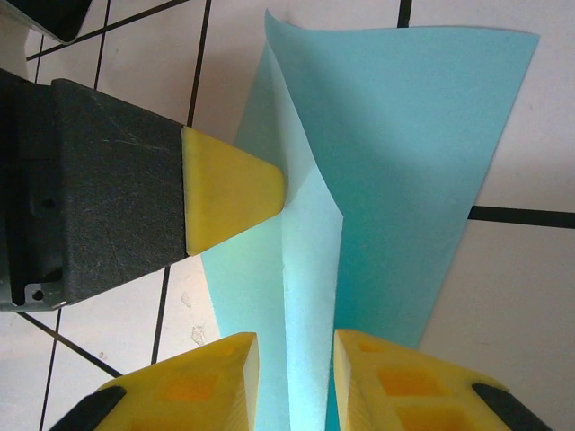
The gripper-frame move from the fingertips to the paper at [398, 111] is 1 inch right, 2 inches up and 2 inches forward.
